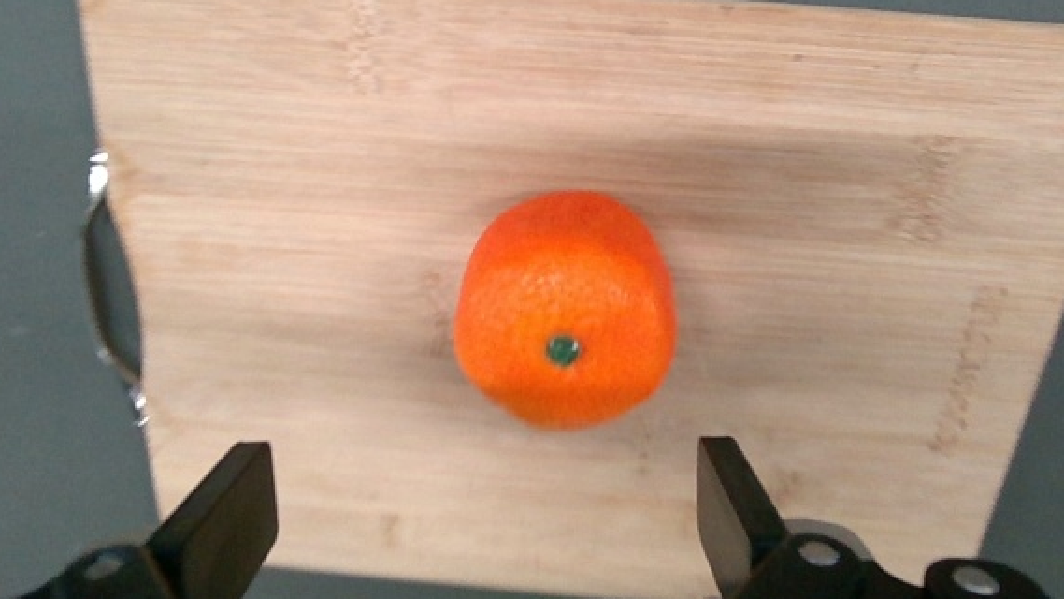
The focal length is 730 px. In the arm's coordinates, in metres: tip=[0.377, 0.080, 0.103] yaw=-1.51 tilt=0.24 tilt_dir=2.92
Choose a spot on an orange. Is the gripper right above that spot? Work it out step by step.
Orange: at (565, 309)
Where the gripper would land: (508, 384)
Gap right in the picture: about 0.016 m
Gap up in the picture: about 0.024 m
Picture right, in the arm's axes = (cos(yaw), sin(yaw)) = (cos(-1.51), sin(-1.51)) = (0.061, -0.998)
Picture up, in the arm's axes = (-sin(yaw), cos(yaw)) = (0.998, 0.061)
Move = gap right * picture right + gap up * picture up = 0.016 * (0.061, -0.998) + 0.024 * (0.998, 0.061) = (0.025, -0.015) m
Goal = tip + move = (0.377, 0.080) + (0.025, -0.015) = (0.402, 0.065) m
Distance to move = sqrt(0.025^2 + (-0.015)^2) = 0.029 m
Lined up (within 0.02 m)? 0.029 >= 0.02, so no
